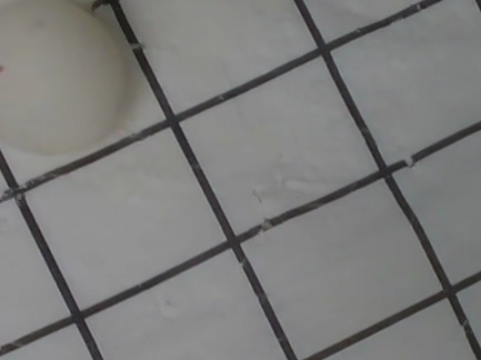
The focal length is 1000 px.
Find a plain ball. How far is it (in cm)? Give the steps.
Pixel: (46, 61)
Edge pixels: (22, 149), (69, 0)
Size in the image = √((69 − 22)² + (149 − 0)²) = 156 px
True size ≈ 3.9 cm
Depth = focal length × true size ÷ size in the image = 1000 × 3.9 ÷ 156 = 25.0 cm
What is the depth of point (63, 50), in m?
0.248
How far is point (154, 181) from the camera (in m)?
0.277
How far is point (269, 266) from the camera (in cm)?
27.6
